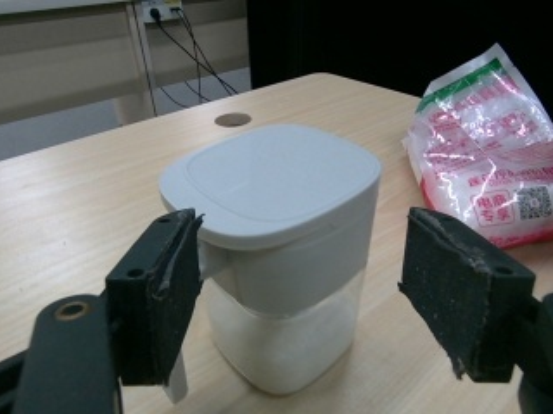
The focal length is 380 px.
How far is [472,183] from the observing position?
0.274m

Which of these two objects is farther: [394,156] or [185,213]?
[394,156]

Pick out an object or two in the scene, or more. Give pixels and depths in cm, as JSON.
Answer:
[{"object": "white-lidded container", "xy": [277, 250], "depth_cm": 13.6}]

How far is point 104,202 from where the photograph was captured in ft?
1.127

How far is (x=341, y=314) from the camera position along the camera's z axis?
0.184 meters

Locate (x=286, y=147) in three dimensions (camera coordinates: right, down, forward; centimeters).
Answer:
(0.4, -2.8, 17.6)

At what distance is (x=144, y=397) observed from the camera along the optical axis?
19.4cm

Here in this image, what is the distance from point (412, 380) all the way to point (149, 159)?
1.100 feet

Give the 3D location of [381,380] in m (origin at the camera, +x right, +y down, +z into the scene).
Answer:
(0.056, 0.093, 0.201)

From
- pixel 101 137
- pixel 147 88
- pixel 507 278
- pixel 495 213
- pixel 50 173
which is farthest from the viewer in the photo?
pixel 147 88

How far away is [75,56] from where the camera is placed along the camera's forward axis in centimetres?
141.4

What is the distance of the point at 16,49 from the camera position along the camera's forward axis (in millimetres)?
1290

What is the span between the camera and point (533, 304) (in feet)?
0.226

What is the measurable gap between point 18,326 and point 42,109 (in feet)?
4.854

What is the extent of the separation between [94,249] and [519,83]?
393 millimetres

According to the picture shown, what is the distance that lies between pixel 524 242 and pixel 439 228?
22.6cm

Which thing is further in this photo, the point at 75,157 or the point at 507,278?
the point at 75,157

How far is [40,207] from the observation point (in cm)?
33.7
